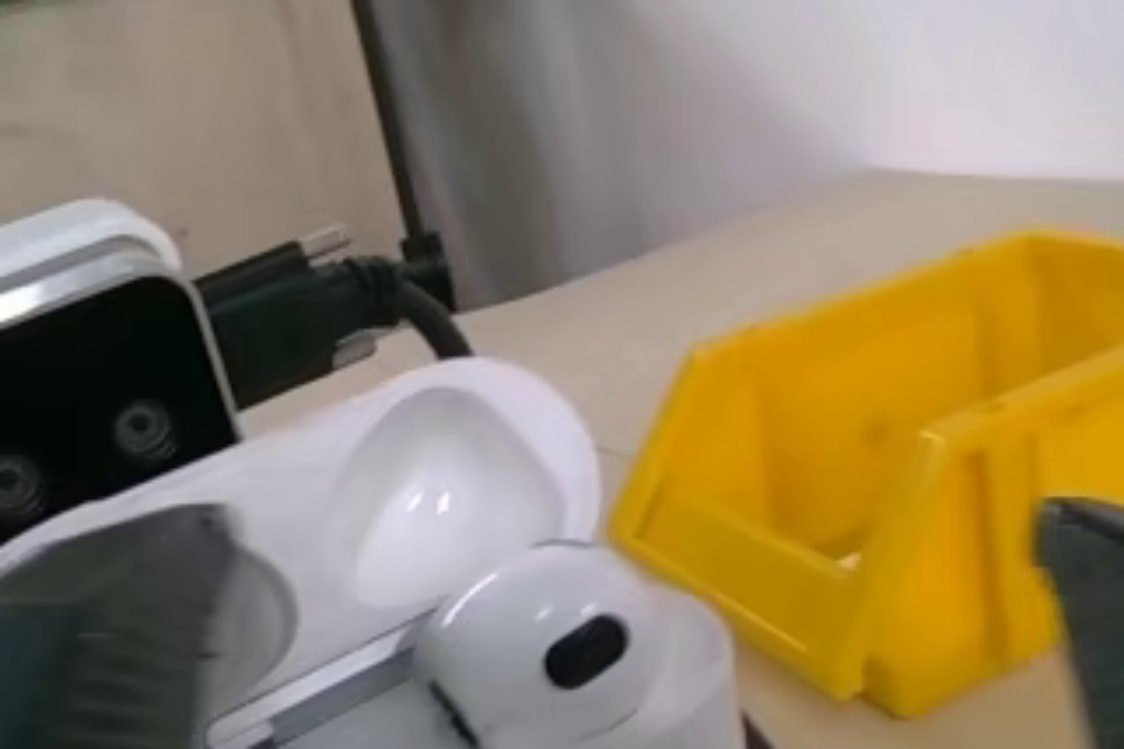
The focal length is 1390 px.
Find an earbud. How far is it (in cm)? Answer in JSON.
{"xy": [547, 649], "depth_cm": 11.2}
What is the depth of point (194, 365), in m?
0.190
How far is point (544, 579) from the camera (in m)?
0.115
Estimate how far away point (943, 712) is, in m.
0.388
